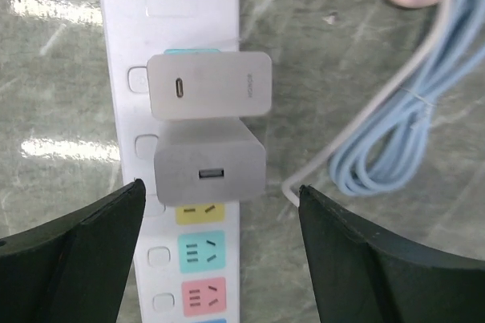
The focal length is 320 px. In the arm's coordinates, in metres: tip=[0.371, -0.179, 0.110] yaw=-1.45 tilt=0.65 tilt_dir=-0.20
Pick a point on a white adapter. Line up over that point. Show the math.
White adapter: at (208, 159)
Where the gripper would land: (219, 187)
Gap right in the picture ≈ -0.005 m
Gap up in the picture ≈ 0.015 m
Picture right, in the arm's axes = (cos(yaw), sin(yaw)) = (cos(-1.45), sin(-1.45)) = (0.121, -0.993)
Picture up, in the arm's axes = (-sin(yaw), cos(yaw)) = (0.993, 0.121)
Move = gap right * picture right + gap up * picture up = -0.005 * (0.121, -0.993) + 0.015 * (0.993, 0.121) = (0.014, 0.007) m
Goal = tip + move = (0.371, -0.179) + (0.014, 0.007) = (0.385, -0.172) m
Length of the move = sqrt(0.014^2 + 0.007^2) = 0.016 m
Lined up before the move (within 0.02 m)? 0.016 < 0.02, so yes
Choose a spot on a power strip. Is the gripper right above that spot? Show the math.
Power strip: at (159, 10)
Where the gripper would land: (219, 187)
Gap right in the picture ≈ -0.024 m
Gap up in the picture ≈ 0.090 m
Picture right, in the arm's axes = (cos(yaw), sin(yaw)) = (cos(-1.45), sin(-1.45)) = (0.121, -0.993)
Picture up, in the arm's axes = (-sin(yaw), cos(yaw)) = (0.993, 0.121)
Move = gap right * picture right + gap up * picture up = -0.024 * (0.121, -0.993) + 0.090 * (0.993, 0.121) = (0.086, 0.035) m
Goal = tip + move = (0.371, -0.179) + (0.086, 0.035) = (0.457, -0.144) m
Length of the move = sqrt(0.086^2 + 0.035^2) = 0.093 m
Lined up (within 0.02 m)? 0.093 >= 0.02, so no
